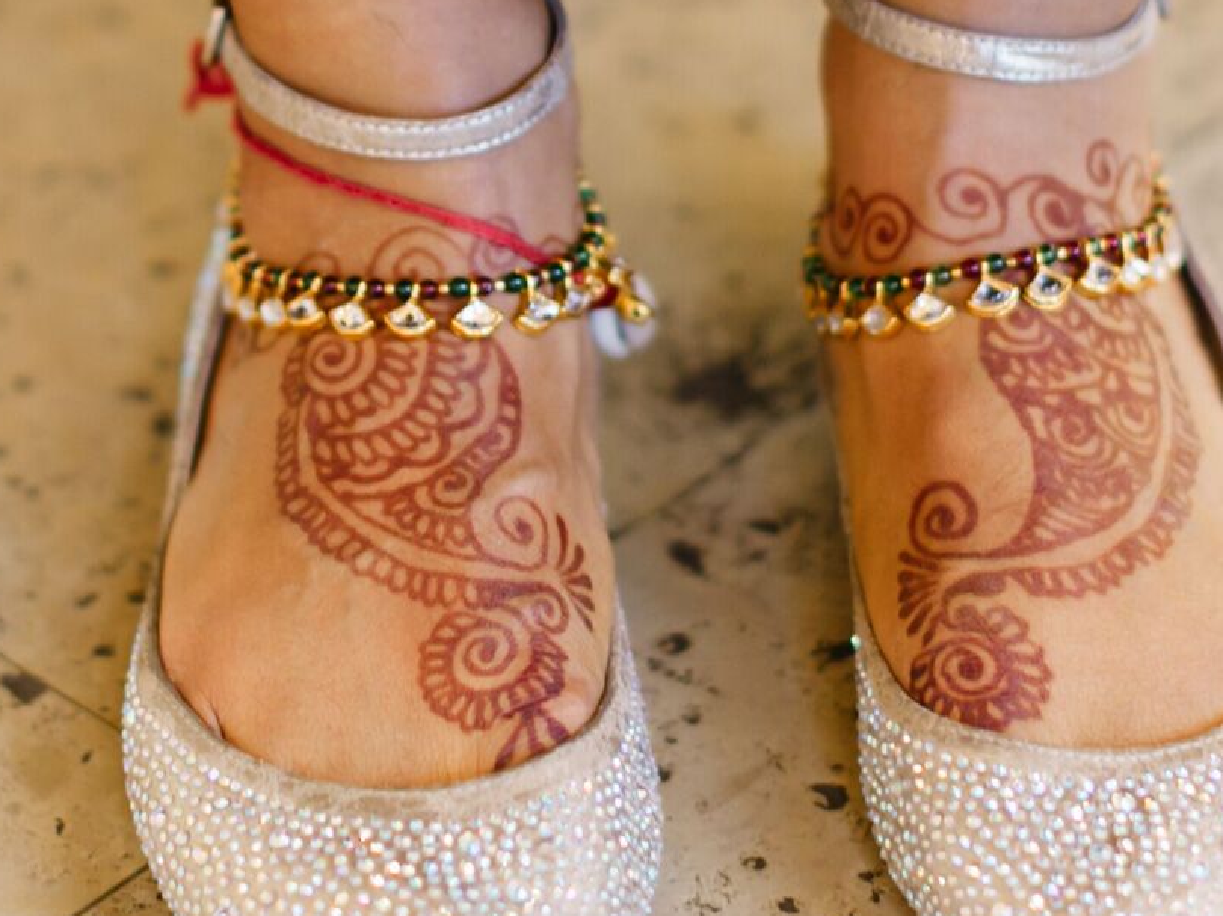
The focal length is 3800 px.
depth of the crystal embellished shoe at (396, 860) About 23.7 in
